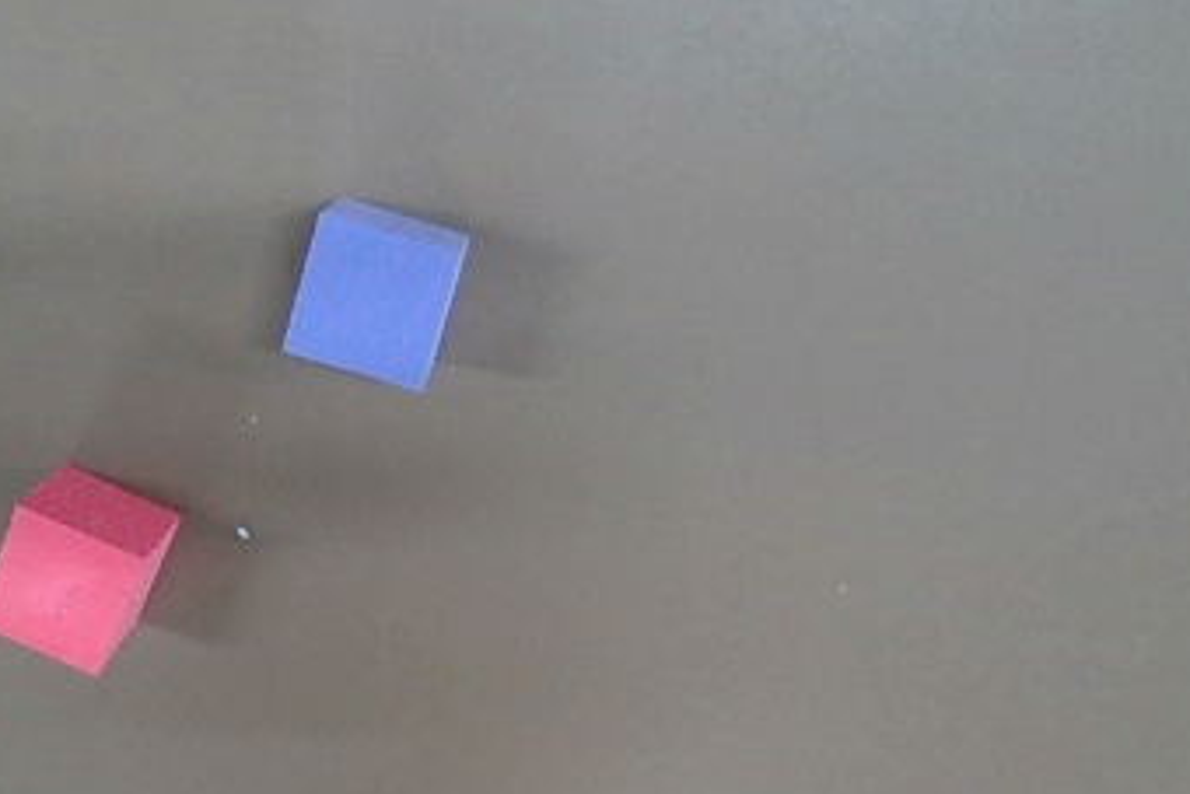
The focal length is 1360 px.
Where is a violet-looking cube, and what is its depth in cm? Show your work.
Position in the image: (379, 281)
Endpoints: (352, 373), (398, 215)
Span in pixels = √((398 − 352)² + (373 − 215)²) = 165 px
Actual span ≈ 6.7 cm
Distance from the camera = focal length × actual span ÷ span in pixels = 1360 × 6.7 ÷ 165 = 55.2 cm
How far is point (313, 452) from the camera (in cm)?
62.7
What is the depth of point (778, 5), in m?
0.569
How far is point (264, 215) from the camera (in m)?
0.599
